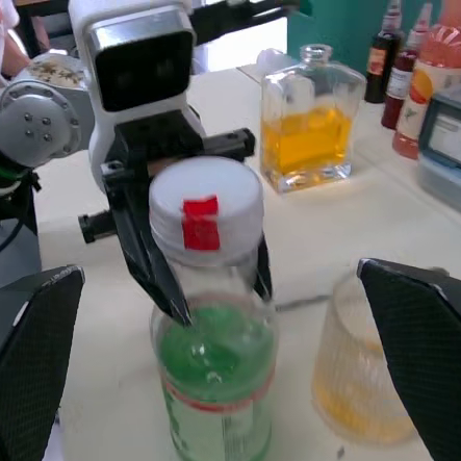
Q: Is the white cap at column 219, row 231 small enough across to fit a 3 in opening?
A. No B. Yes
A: B
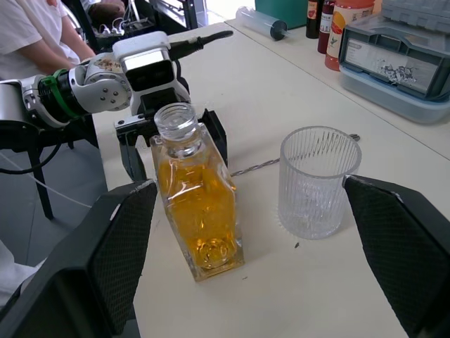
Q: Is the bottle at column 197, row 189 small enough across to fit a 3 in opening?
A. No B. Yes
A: B
